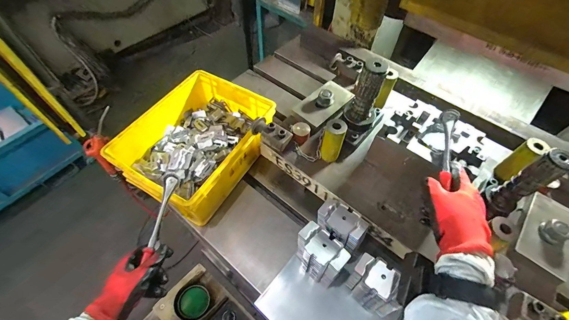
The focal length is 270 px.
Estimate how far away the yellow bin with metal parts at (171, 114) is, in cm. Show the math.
Endpoints: (237, 84), (150, 197)
Real size ~ 36.0 cm
Size in the image = sqrt((237 - 150)**2 + (197 - 84)**2) = 143 px
Depth = focal length * real size / size in the image = 270 * 36.0 / 143 = 68.0 cm
